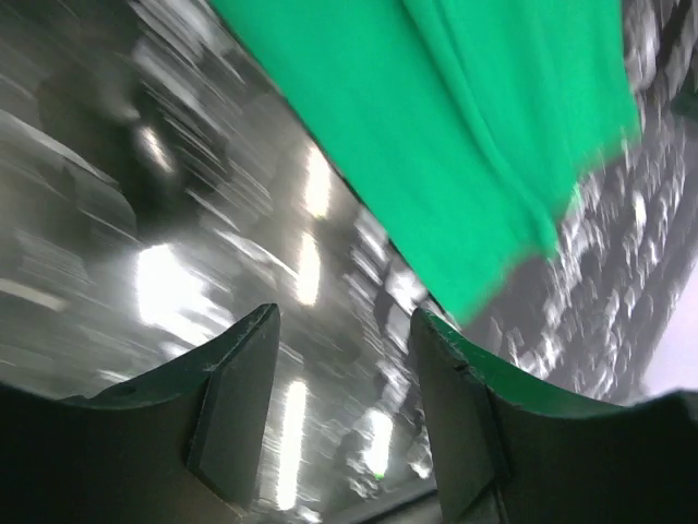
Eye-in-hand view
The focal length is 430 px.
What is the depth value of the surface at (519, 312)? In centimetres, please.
34.2
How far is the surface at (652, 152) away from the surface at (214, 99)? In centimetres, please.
36.5
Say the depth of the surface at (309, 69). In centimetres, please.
17.9
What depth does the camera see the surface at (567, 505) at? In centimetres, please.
5.2
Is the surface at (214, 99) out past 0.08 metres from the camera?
Yes
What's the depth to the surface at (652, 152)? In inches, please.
14.1
